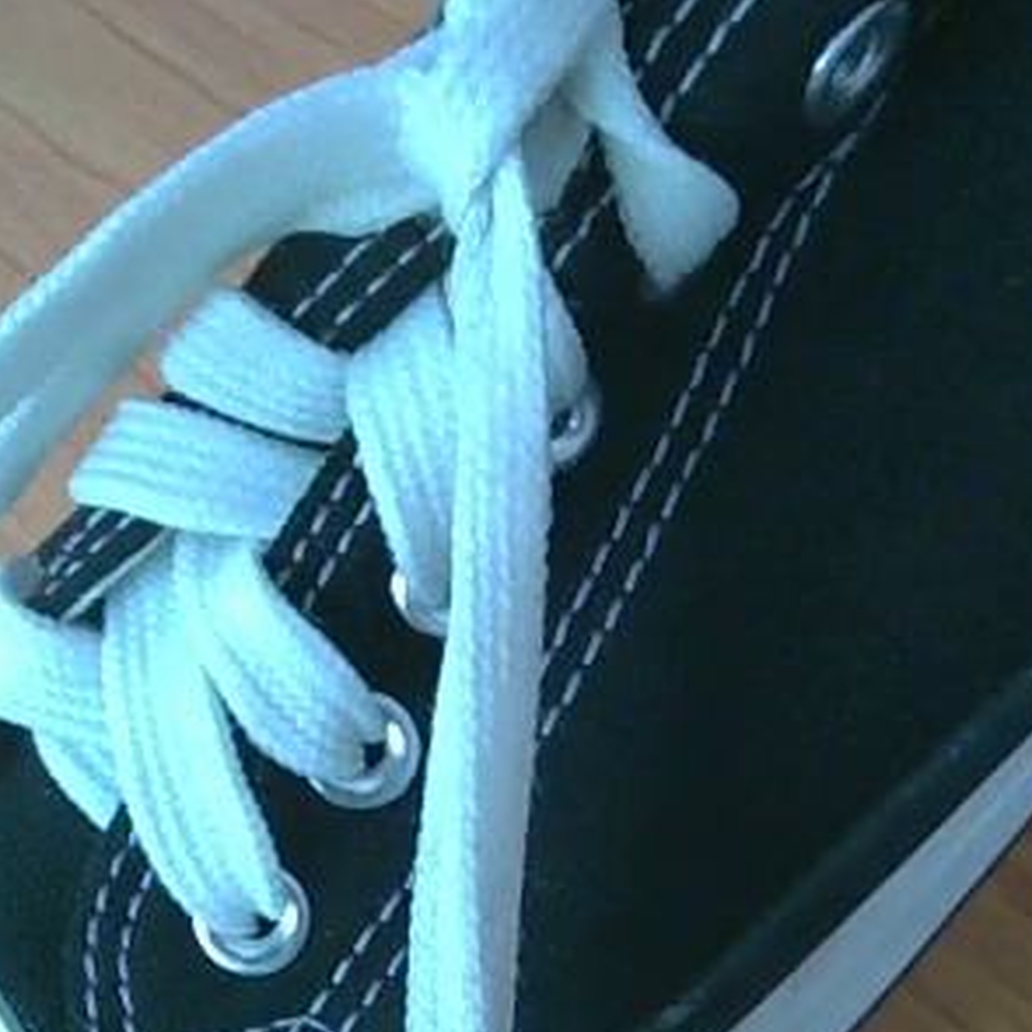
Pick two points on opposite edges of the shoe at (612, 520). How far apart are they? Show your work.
True span ≈ 8.3 cm
Opposite edges: (312, 93), (916, 952)
Apparent span = sqrt((916 - 312)^2 + (952 - 93)^2) = 1050 px
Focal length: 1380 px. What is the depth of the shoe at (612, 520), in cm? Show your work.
Distance = focal length * true span / apparent span = 1380 * 8.3 / 1050 = 10.9 cm
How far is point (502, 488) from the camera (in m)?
0.098
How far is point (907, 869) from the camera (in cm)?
10.7
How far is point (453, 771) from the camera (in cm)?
9.5
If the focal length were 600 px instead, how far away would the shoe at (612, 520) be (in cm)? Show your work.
Distance = focal length * true span / apparent span = 600 * 8.3 / 1050 = 4.7 cm
